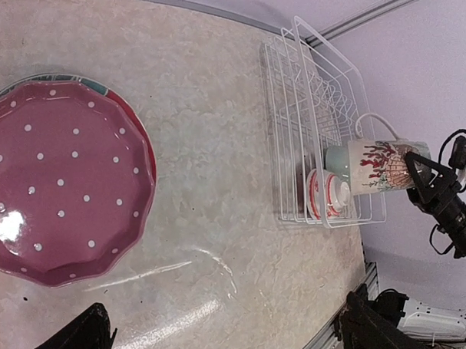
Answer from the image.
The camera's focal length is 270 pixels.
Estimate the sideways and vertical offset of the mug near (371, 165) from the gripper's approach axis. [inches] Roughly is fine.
right by 9 and down by 2

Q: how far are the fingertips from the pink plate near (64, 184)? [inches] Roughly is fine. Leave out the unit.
8

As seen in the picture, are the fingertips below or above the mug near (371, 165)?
below

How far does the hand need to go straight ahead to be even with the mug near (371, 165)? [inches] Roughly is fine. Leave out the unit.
11

